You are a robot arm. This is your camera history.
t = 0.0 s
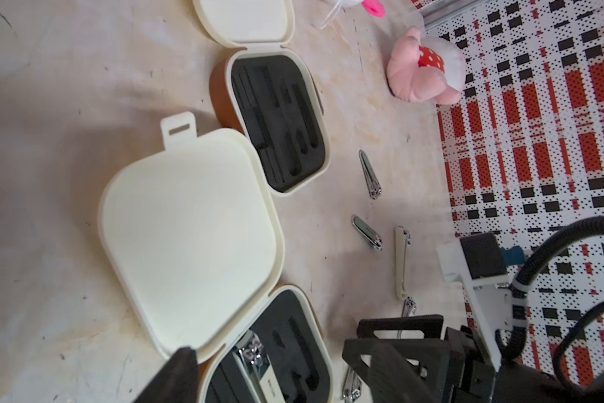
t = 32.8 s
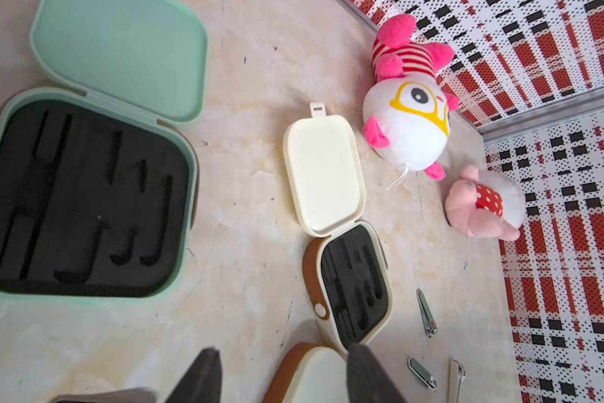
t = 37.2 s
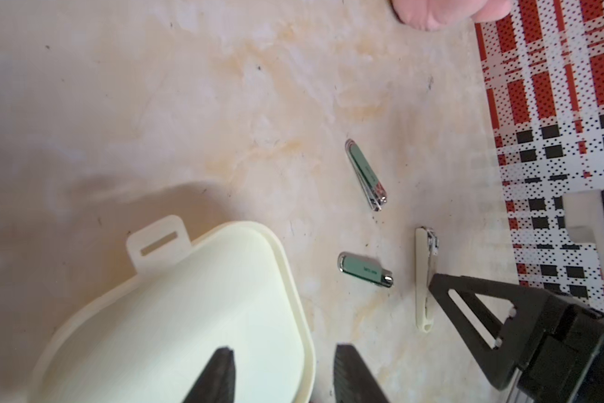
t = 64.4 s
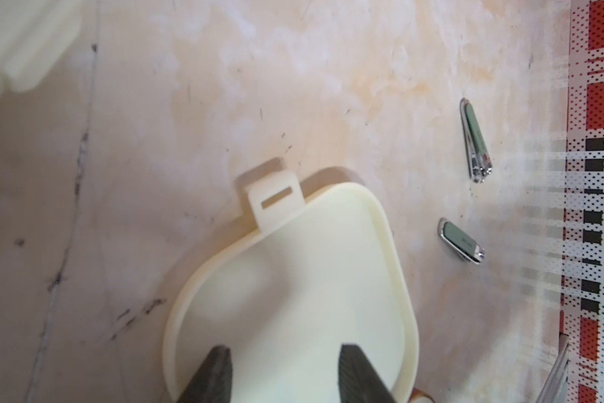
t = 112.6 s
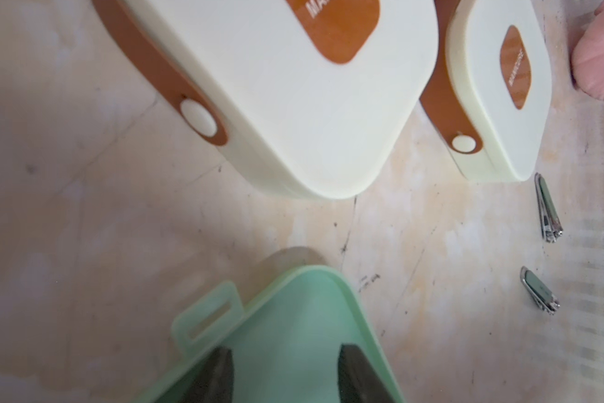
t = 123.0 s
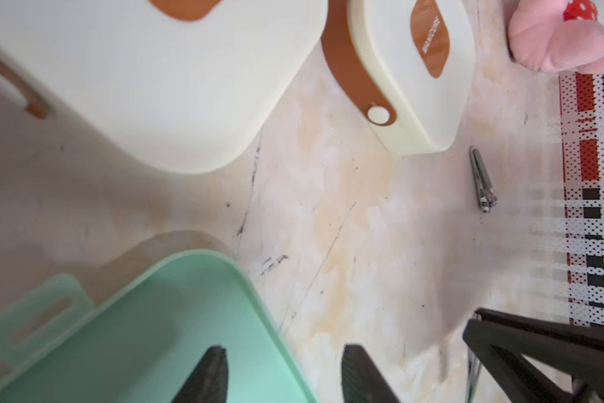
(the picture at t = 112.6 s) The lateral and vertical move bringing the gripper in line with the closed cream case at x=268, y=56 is 0.004 meters left and 0.080 meters up.
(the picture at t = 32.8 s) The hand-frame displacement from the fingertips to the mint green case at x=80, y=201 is 0.112 meters left, 0.003 meters up and 0.089 meters forward.
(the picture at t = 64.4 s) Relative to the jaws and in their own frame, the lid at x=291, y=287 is 0.003 meters right, 0.006 meters up and 0.023 meters forward.
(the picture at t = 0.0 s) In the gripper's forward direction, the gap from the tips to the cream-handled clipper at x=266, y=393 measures 0.058 meters.
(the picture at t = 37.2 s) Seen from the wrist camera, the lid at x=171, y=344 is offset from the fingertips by 0.048 meters left.
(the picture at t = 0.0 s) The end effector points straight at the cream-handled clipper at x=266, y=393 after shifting 0.009 meters left and 0.109 meters down.
